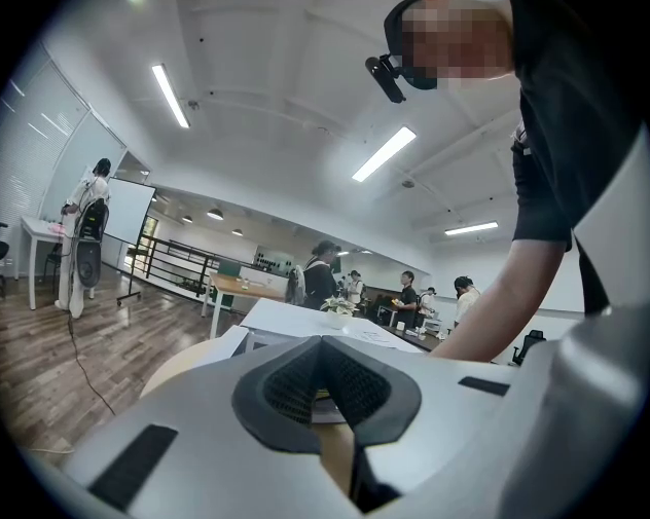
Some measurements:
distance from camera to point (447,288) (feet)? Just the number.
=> 13.8
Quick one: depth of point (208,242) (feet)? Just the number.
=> 17.9
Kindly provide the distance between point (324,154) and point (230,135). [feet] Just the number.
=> 7.8
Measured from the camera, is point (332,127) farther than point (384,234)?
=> No.
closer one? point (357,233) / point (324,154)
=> point (324,154)
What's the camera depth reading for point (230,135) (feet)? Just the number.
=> 9.1
